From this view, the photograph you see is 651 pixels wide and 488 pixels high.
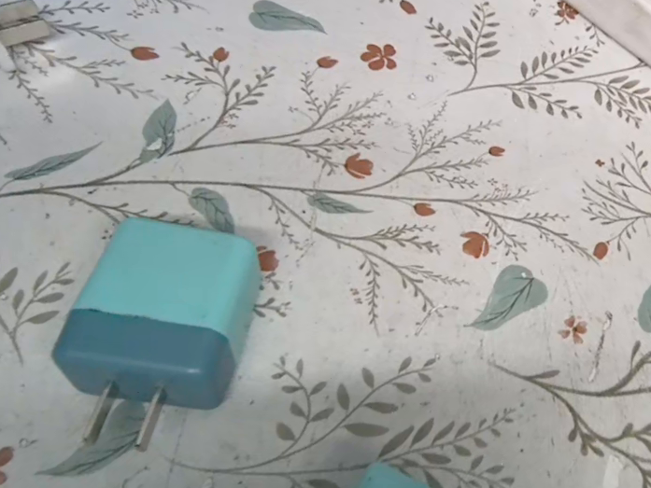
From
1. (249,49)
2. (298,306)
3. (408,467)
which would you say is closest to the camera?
(408,467)

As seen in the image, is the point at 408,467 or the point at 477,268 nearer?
the point at 408,467

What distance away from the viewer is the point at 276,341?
0.746 ft

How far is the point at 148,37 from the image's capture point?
299 millimetres

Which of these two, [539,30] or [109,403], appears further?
[539,30]

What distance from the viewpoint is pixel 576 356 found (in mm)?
216

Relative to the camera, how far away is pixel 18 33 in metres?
0.29

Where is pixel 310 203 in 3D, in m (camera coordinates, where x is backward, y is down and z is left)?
(-0.255, -0.014, 0.002)

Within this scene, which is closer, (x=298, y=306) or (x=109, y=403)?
(x=109, y=403)

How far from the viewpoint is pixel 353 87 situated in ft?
0.94

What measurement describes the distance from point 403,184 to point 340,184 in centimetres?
2.4

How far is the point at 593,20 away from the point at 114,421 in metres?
0.27

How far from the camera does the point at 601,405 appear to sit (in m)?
0.21

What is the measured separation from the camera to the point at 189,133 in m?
0.27

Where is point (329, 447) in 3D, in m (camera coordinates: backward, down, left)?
(-0.208, 0.059, -0.004)

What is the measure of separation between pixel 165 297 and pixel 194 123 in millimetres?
89

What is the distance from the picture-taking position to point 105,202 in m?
0.26

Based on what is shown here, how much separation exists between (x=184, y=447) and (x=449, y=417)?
0.08 m

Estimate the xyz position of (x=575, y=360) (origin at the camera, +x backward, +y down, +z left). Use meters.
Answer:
(-0.216, 0.040, -0.090)

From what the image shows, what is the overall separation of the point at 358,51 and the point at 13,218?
140 millimetres

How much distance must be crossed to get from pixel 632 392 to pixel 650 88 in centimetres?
15.7

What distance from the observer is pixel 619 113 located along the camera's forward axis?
0.28 meters

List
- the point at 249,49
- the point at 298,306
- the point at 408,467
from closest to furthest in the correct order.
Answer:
the point at 408,467 < the point at 298,306 < the point at 249,49
